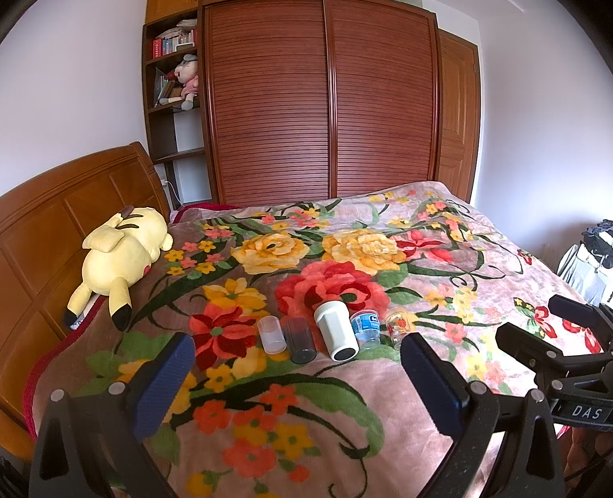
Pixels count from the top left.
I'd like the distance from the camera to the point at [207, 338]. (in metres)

around 0.609 metres

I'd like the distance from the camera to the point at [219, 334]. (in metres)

around 0.627 metres

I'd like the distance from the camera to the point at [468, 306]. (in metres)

around 0.747 metres

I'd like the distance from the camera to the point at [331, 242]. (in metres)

around 1.034 metres

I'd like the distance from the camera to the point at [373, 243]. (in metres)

around 1.040 metres

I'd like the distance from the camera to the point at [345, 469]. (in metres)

around 0.370 metres

